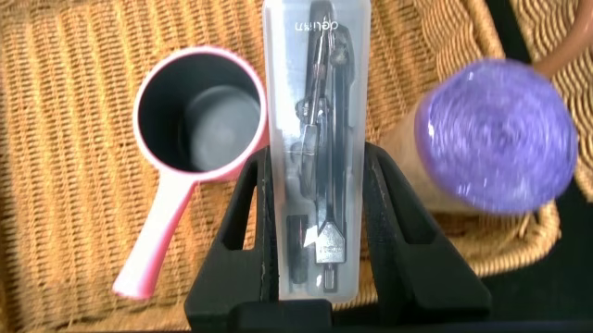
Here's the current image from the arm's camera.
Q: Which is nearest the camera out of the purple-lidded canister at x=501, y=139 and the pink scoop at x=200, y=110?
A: purple-lidded canister
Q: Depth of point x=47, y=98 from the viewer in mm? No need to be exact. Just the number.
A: 252
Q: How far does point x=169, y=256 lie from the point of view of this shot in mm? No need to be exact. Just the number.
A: 233
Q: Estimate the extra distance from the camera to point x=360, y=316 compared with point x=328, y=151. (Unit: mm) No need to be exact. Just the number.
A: 110
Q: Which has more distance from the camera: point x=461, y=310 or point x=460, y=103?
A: point x=460, y=103
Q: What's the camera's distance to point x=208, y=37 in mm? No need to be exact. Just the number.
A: 257
